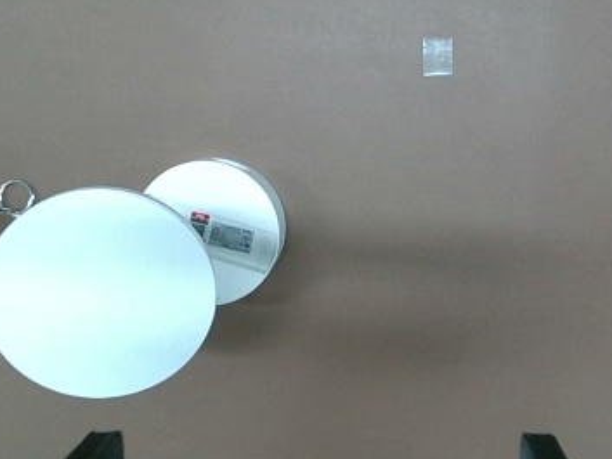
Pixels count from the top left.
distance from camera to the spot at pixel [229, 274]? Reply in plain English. Depth: 55.0 cm.
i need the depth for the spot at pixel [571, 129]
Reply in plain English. Close to 53.4 cm.
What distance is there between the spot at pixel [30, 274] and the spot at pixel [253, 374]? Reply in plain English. About 27.8 cm.
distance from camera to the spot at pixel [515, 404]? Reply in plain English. I'd estimate 58.1 cm.
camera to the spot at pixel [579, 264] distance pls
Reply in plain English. Approximately 55.4 cm.
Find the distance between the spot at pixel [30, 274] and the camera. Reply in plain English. 35.9 cm or so.
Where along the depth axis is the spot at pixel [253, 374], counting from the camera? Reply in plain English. Looks like 59.8 cm.
